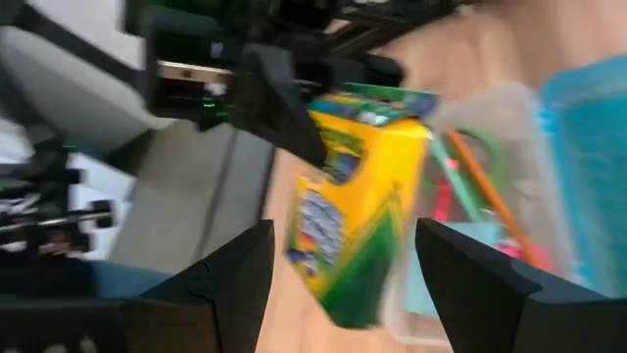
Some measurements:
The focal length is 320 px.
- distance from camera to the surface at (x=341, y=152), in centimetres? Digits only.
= 14.5
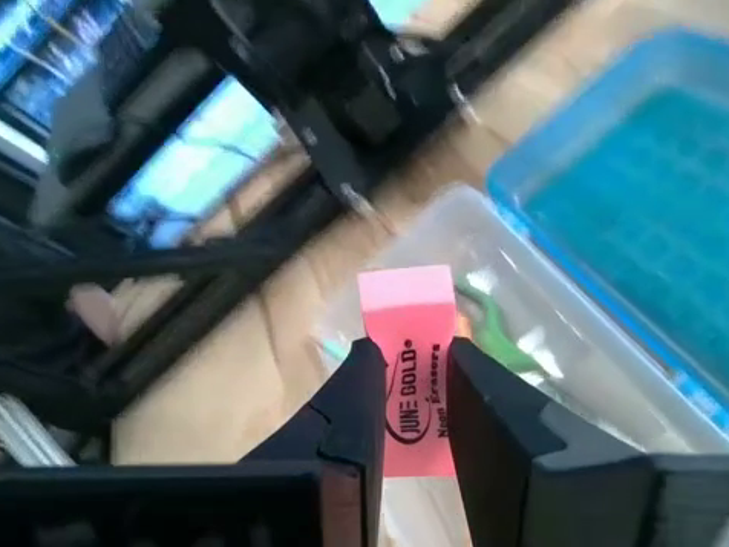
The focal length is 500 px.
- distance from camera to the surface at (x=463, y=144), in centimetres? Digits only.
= 36.4
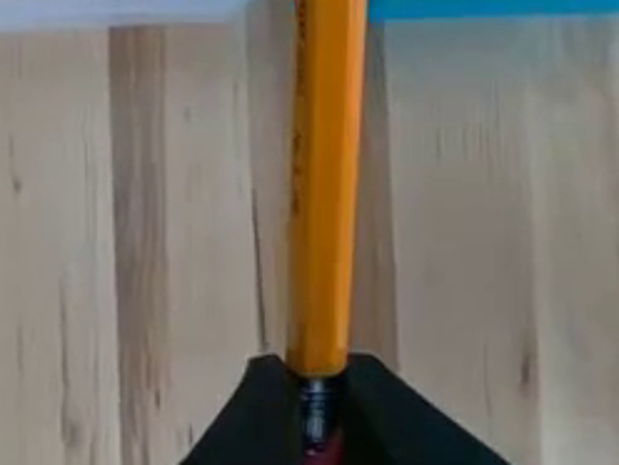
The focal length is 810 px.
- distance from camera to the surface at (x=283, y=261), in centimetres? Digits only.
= 25.4
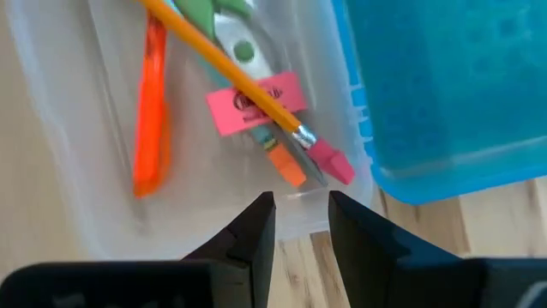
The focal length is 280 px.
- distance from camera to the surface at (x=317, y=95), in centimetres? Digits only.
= 15.2
